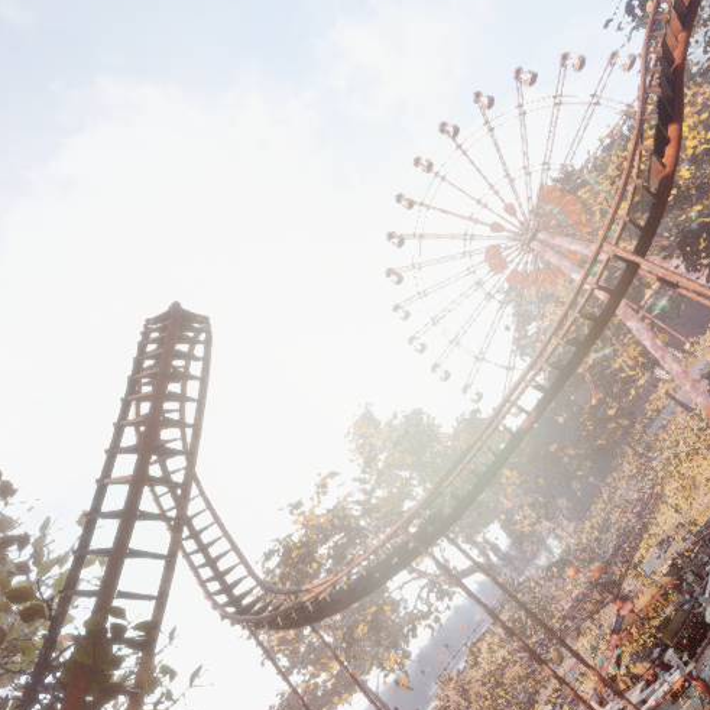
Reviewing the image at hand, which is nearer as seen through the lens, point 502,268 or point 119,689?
point 119,689

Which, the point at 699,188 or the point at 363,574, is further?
the point at 699,188

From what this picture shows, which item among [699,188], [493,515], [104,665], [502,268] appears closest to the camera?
[104,665]

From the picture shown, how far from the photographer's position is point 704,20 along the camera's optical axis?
4049 cm

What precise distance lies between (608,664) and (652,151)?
20.8 meters

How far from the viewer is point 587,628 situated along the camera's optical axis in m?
33.6

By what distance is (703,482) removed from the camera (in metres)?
32.5

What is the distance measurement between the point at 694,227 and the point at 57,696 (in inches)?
1738

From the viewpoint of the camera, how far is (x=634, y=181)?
40.1ft

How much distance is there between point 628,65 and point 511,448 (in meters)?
57.4

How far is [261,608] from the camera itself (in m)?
19.7

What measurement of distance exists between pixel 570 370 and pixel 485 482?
172 inches

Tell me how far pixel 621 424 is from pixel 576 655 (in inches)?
2545

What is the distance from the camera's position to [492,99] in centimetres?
6125

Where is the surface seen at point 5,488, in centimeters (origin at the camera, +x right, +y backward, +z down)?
(-1002, -1346, 386)

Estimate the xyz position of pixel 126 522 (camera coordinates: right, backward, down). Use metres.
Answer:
(-5.36, -10.94, 3.99)

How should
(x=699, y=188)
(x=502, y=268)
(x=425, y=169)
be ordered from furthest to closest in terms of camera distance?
1. (x=425, y=169)
2. (x=502, y=268)
3. (x=699, y=188)

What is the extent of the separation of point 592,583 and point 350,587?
8.91 m

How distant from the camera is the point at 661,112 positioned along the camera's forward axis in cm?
1321

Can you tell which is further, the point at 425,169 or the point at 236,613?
the point at 425,169

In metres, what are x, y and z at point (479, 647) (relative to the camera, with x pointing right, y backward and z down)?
(13.95, -49.99, 32.62)

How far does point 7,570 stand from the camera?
13.2m

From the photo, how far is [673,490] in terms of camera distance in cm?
3928
